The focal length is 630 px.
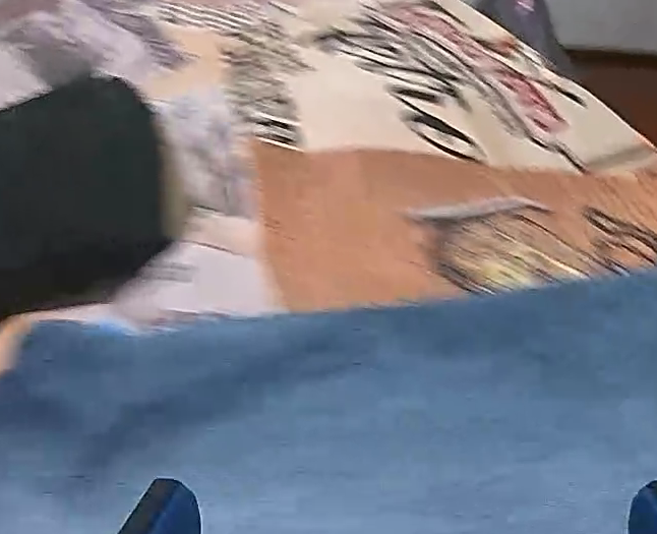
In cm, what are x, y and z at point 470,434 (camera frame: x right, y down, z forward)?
(4.8, 5.7, 20.4)

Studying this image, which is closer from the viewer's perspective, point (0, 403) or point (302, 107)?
point (0, 403)

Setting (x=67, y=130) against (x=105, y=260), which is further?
(x=67, y=130)

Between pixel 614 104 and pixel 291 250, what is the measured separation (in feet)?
6.231

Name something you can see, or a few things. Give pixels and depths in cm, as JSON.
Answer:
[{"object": "blue denim pants", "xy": [368, 511], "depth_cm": 18.3}, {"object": "folded black garment", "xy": [2, 216], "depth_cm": 34.9}]

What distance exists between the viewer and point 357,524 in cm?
18.0

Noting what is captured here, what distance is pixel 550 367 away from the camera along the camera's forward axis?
225mm

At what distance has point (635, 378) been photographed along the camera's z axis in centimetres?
22.0

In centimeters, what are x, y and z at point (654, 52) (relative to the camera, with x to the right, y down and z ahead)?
(128.1, -90.4, 217.9)

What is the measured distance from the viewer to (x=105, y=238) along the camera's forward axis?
340 mm

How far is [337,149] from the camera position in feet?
1.411

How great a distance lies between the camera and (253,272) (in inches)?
12.80

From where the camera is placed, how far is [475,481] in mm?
189

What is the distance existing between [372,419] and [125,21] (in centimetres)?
59.1

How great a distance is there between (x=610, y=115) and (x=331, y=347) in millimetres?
480

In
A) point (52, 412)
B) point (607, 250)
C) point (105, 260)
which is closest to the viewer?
point (52, 412)

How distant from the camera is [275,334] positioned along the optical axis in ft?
0.766

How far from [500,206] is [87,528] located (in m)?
0.341
